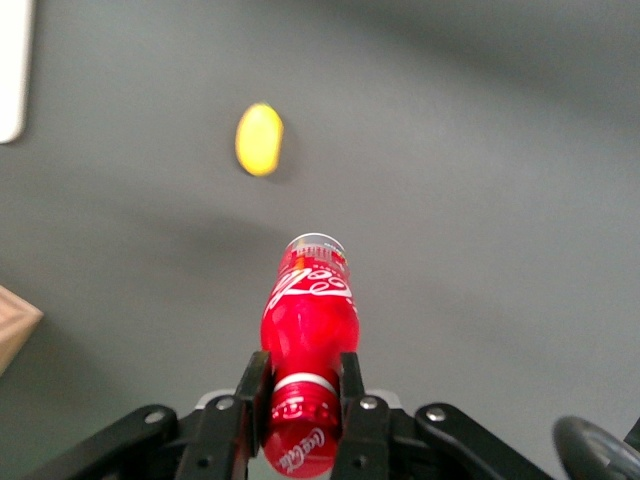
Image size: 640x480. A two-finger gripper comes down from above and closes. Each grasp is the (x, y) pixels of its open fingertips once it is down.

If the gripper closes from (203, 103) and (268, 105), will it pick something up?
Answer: No

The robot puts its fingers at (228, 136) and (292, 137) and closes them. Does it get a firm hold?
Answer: Yes

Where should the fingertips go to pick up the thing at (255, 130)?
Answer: [[230, 140], [290, 141]]

